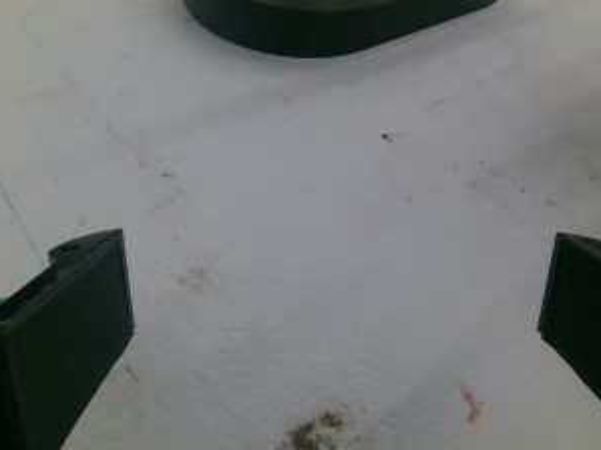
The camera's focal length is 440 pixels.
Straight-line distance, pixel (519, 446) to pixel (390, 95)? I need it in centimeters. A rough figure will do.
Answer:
20 centimeters.
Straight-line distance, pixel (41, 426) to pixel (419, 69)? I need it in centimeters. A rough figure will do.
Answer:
29 centimeters.
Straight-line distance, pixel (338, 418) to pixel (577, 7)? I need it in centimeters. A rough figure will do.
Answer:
44 centimeters.
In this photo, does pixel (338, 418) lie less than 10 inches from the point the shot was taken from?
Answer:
Yes.
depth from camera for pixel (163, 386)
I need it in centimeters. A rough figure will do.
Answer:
14 centimeters.
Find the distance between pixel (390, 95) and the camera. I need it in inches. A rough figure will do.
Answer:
11 inches.
